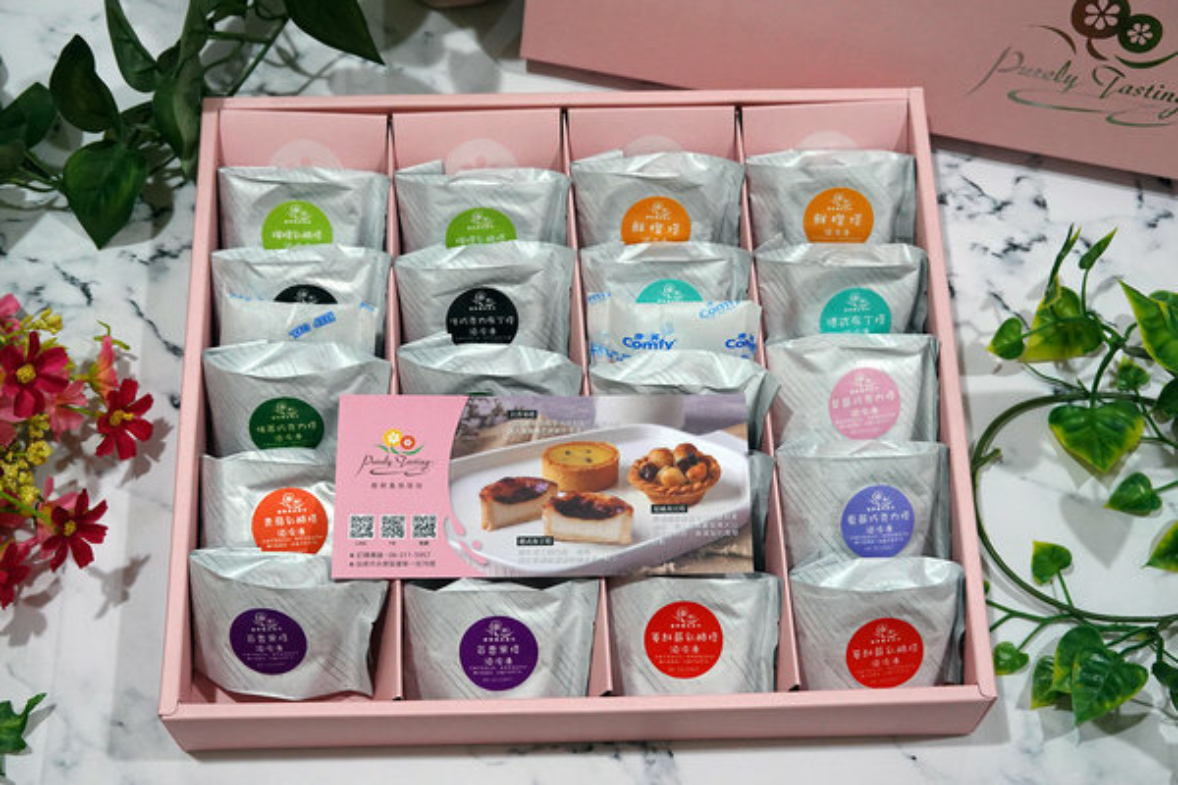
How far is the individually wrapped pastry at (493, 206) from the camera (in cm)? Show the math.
Edge pixels: (398, 205), (568, 197)
Actual size ≈ 9.5 cm
Size in the image = √((568 - 398)² + (205 - 197)²) = 170 px
Focal length ≈ 1860 px
Distance = focal length × actual size / size in the image = 1860 × 9.5 / 170 = 103.9 cm
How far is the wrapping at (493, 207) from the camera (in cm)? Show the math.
Edge pixels: (397, 202), (569, 193)
Actual size ≈ 9.6 cm
Size in the image = √((569 - 397)² + (202 - 193)²) = 172 px
Distance = focal length × actual size / size in the image = 1860 × 9.6 / 172 = 103.8 cm
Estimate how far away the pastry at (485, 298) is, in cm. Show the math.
Edge pixels: (396, 287), (571, 299)
Actual size ≈ 9.6 cm
Size in the image = √((571 - 396)² + (299 - 287)²) = 175 px
Distance = focal length × actual size / size in the image = 1860 × 9.6 / 175 = 102.0 cm
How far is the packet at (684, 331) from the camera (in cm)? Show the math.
Edge pixels: (586, 328), (760, 328)
Actual size ≈ 9.4 cm
Size in the image = 760 - 586 = 174 px
Distance = focal length × actual size / size in the image = 1860 × 9.4 / 174 = 100.5 cm
